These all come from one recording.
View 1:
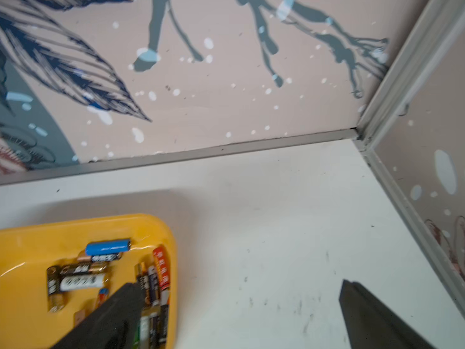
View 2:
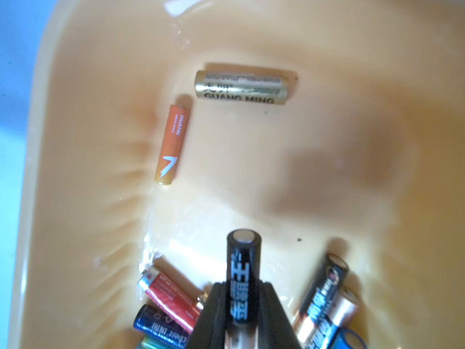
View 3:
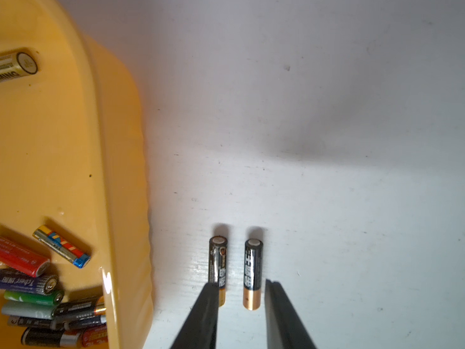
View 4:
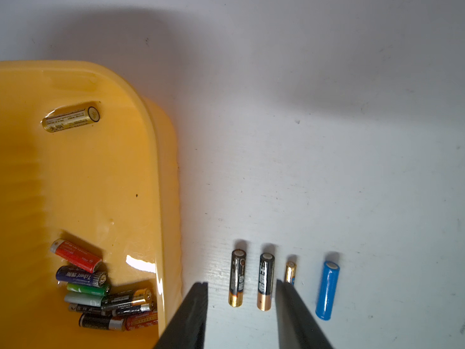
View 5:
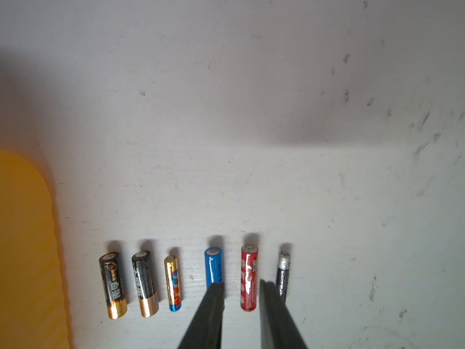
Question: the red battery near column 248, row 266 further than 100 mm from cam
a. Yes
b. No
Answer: a

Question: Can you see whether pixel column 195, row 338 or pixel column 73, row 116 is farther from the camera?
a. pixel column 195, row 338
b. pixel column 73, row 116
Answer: b

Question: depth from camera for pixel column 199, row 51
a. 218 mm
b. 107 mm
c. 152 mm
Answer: c

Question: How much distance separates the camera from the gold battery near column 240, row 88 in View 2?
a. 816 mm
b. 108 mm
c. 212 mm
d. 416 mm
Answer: b

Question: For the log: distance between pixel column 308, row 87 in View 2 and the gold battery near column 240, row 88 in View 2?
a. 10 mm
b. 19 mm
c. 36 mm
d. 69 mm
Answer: c

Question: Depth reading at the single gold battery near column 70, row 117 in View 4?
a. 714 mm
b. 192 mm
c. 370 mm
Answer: b

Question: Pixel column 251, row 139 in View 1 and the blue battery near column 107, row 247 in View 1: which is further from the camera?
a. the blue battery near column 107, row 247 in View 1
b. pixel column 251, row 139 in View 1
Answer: b

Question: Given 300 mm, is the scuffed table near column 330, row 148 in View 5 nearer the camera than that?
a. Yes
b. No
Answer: a

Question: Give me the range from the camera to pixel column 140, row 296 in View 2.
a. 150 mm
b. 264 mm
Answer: a

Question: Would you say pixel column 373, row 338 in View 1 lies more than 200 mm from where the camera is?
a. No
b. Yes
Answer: a

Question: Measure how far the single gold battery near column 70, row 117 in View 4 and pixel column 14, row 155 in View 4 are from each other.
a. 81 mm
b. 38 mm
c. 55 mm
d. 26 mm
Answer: c

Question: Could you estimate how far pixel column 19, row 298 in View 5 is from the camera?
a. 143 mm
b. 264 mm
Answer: a

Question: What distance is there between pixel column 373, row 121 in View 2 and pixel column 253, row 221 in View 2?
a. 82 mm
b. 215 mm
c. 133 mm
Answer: a

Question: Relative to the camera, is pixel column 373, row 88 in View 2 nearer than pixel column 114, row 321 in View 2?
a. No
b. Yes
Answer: b

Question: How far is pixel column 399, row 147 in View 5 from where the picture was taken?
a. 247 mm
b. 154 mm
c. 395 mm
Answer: b

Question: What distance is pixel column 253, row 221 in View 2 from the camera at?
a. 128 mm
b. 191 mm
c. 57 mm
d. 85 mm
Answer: a

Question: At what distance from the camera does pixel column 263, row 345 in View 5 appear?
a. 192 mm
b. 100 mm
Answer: b

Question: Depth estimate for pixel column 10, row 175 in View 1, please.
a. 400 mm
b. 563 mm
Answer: a

